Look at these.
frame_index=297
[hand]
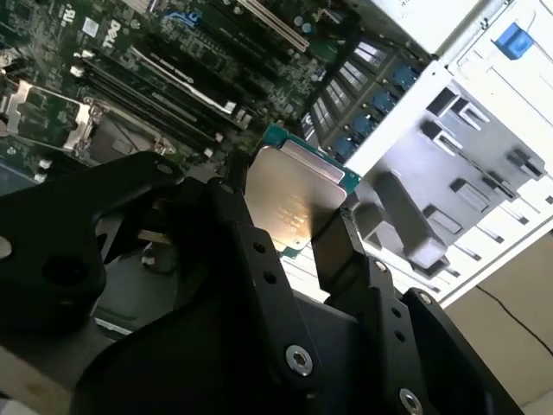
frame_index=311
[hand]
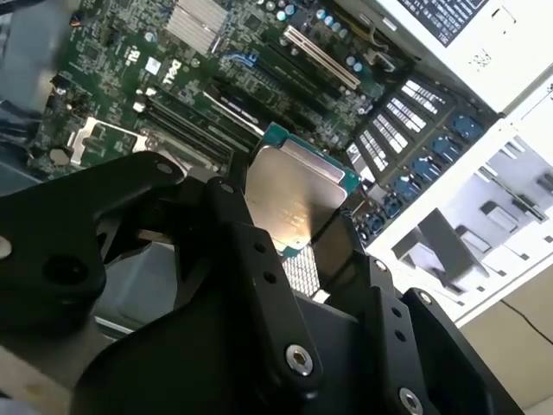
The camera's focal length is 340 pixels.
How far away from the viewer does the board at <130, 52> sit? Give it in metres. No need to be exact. 0.33
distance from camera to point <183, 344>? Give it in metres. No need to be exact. 0.06
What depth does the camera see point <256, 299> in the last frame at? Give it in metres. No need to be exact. 0.07
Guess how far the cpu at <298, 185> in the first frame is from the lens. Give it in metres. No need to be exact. 0.14
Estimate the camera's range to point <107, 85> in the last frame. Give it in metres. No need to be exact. 0.34
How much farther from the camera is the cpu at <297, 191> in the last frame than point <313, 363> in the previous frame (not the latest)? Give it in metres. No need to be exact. 0.08
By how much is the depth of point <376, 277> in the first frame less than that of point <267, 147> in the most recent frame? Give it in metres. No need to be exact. 0.02
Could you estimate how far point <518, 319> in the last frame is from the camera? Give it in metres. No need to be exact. 1.83
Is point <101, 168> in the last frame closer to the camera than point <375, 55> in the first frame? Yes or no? yes
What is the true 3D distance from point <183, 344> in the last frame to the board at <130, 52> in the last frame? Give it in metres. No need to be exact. 0.34
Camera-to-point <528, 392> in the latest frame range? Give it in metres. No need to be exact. 2.30
